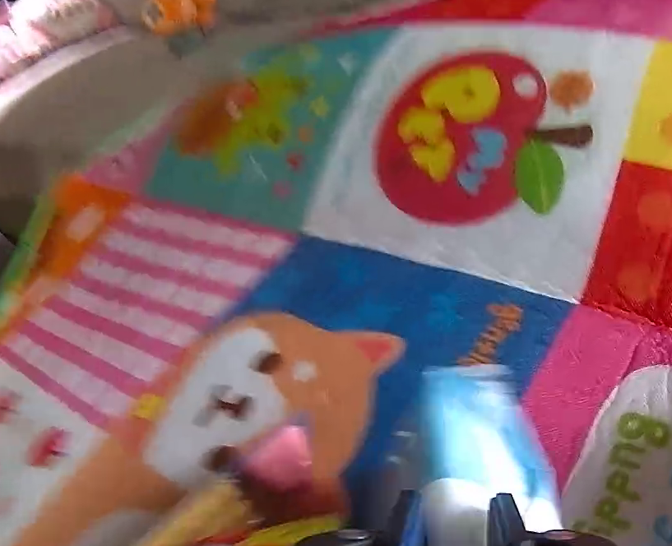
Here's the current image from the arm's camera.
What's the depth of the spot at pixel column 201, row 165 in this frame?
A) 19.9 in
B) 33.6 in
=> A)
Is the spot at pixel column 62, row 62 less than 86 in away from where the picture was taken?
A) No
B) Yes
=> B)
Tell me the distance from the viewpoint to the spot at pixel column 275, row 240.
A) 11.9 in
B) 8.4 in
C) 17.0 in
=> C)
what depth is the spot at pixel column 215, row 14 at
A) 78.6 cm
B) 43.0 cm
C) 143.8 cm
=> C)
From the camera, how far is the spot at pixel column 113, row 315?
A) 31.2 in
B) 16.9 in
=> B)
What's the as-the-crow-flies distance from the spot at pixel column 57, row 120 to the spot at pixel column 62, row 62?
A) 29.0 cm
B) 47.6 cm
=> B)
